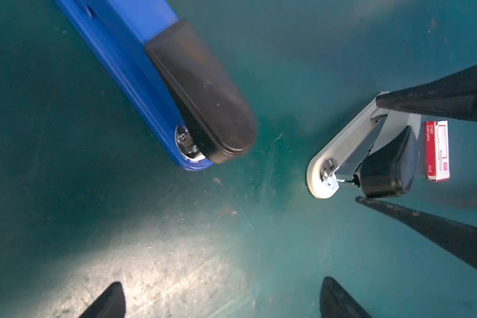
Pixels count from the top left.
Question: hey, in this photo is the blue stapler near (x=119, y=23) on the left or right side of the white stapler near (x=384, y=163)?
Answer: left

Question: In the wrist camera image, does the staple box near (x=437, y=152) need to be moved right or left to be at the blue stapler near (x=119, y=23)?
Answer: left

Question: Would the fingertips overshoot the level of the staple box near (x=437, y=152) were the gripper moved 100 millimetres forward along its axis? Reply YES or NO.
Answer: NO

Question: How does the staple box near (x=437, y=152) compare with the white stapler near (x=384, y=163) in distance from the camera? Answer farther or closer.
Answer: farther

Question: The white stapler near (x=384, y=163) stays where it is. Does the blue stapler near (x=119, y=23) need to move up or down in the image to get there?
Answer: down

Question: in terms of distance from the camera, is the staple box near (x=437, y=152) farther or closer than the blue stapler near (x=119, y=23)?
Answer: farther

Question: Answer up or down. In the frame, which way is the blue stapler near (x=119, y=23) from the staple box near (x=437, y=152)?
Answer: up

